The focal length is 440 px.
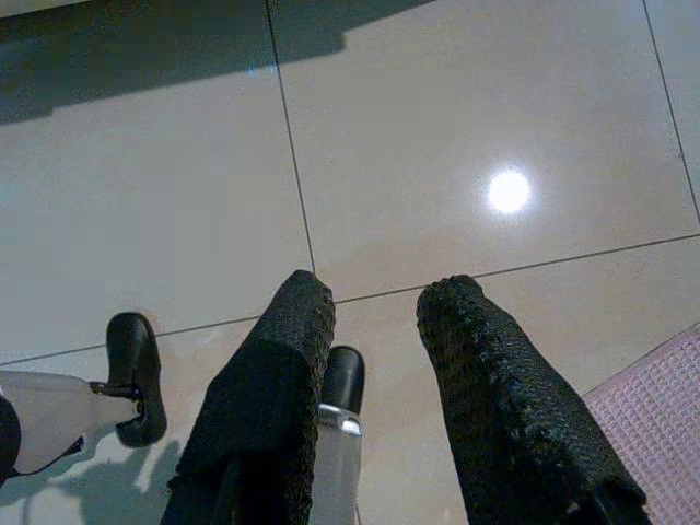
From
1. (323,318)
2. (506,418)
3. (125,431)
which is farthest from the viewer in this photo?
(125,431)

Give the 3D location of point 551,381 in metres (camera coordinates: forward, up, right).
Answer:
(0.064, -0.018, 0.029)

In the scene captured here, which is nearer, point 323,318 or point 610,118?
point 323,318

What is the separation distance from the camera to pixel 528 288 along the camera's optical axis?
622 mm

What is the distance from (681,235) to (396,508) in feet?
1.790

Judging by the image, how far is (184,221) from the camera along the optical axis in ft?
2.150

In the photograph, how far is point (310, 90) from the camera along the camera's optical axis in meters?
0.663

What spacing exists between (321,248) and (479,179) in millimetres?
252

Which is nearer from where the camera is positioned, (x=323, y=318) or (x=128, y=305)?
(x=323, y=318)

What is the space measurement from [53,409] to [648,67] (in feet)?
2.815

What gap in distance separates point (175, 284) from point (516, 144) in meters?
0.539

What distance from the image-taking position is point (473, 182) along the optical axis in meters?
0.641

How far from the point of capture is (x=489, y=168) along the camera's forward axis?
2.107ft

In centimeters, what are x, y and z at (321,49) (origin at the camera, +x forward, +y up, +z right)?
(66.8, 31.6, -4.5)

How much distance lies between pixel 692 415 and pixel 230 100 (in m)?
0.766

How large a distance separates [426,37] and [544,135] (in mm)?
228

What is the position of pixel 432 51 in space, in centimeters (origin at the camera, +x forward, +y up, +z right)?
(65.6, 30.8, 12.3)

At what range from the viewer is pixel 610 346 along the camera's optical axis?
23.13 inches

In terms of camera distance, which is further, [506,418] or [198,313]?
[198,313]

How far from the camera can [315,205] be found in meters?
0.649

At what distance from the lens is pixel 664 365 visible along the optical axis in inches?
22.58

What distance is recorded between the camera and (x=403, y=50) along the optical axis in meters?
0.659

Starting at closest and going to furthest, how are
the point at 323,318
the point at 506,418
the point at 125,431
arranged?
the point at 506,418
the point at 323,318
the point at 125,431
